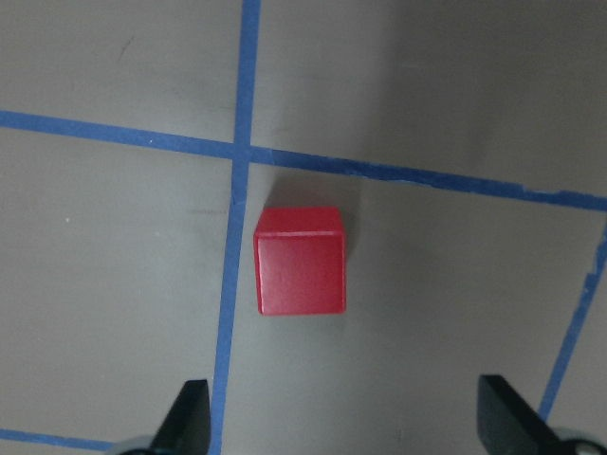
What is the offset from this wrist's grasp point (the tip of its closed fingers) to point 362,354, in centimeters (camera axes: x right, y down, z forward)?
(2.8, 3.1, 15.1)

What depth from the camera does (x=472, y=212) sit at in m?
0.28

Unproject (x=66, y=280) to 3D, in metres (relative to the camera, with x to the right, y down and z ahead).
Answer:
(-0.161, 0.034, 0.295)

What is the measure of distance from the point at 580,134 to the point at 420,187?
3.90 inches

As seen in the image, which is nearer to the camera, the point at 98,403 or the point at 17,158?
the point at 17,158

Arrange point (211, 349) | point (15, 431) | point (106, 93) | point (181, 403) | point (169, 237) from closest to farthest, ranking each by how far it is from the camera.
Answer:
point (181, 403) < point (106, 93) < point (169, 237) < point (211, 349) < point (15, 431)

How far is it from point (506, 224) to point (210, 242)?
19.1 cm

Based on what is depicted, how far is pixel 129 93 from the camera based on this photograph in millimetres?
257

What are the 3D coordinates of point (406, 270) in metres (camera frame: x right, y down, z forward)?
(0.066, 0.027, 0.291)

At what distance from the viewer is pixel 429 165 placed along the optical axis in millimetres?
269

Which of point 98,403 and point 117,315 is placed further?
point 98,403

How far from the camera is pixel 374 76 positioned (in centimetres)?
25.4

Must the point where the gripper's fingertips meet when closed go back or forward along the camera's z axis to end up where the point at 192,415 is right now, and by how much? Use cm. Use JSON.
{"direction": "back", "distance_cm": 3.6}

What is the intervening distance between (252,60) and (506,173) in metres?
0.17

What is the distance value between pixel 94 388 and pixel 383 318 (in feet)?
0.71

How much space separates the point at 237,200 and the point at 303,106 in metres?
0.07

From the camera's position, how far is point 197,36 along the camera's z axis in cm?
24.8

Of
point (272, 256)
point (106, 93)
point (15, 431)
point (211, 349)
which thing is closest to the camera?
point (272, 256)

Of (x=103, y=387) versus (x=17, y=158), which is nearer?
(x=17, y=158)

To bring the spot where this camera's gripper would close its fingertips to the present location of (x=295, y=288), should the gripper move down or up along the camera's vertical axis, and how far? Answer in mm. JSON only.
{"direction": "up", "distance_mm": 25}

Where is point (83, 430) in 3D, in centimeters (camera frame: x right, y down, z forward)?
(-17.0, 15.4, 33.5)

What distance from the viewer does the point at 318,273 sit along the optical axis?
9.31 inches

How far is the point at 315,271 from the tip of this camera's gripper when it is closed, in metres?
0.08

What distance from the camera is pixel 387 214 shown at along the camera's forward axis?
0.28 m

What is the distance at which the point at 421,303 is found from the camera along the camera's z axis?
298 millimetres

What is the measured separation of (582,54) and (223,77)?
206mm

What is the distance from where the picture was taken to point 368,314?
301 mm
